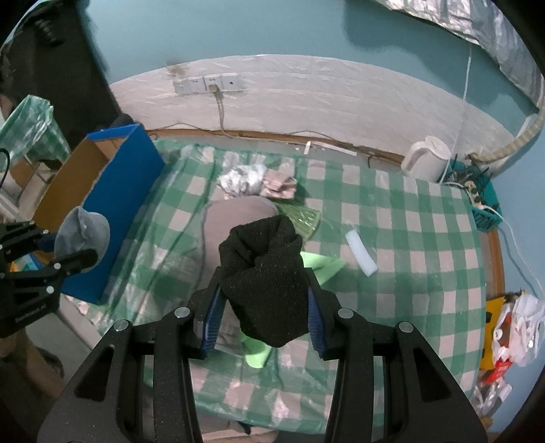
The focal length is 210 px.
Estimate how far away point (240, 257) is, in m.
0.111
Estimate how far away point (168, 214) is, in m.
0.311
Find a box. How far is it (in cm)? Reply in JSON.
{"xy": [112, 169], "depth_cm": 25.8}
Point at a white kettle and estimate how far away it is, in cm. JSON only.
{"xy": [426, 159], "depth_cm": 54.4}
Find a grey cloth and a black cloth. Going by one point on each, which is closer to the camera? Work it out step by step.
Grey cloth: at (84, 229), depth ≈ 13.6 cm
Black cloth: at (264, 283), depth ≈ 9.7 cm
Comparison: 9.7 < 13.6
Answer: black cloth
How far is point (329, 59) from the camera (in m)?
0.537
